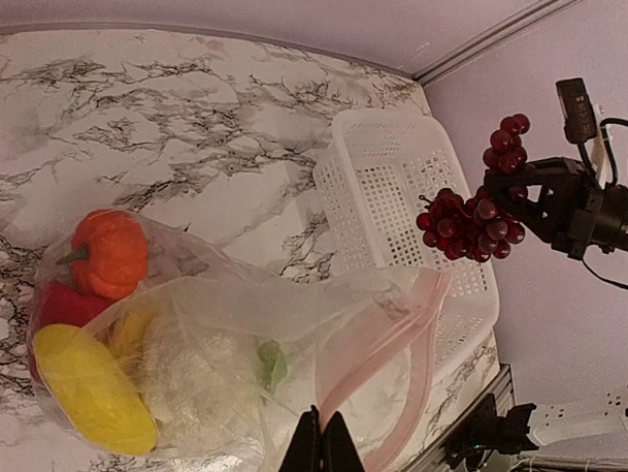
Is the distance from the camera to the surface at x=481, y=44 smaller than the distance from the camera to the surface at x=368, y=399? Nope
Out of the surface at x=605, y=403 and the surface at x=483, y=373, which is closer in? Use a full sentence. Depth-wise, of the surface at x=605, y=403 and the surface at x=483, y=373, the nearer is the surface at x=605, y=403.
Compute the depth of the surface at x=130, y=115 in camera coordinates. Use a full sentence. The distance between the camera and the surface at x=130, y=115 comes out to 34.2 cm.
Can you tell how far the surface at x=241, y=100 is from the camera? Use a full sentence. The surface at x=241, y=100 lies at roughly 43.7 cm from the camera.
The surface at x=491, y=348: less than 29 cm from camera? Nope
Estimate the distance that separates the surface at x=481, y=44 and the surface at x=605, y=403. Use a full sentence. The estimated distance from the surface at x=605, y=403 to the surface at x=481, y=44 is 72.5 cm.
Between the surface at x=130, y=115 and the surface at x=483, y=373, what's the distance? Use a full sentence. The estimated distance from the surface at x=483, y=373 to the surface at x=130, y=115 is 76.6 cm.
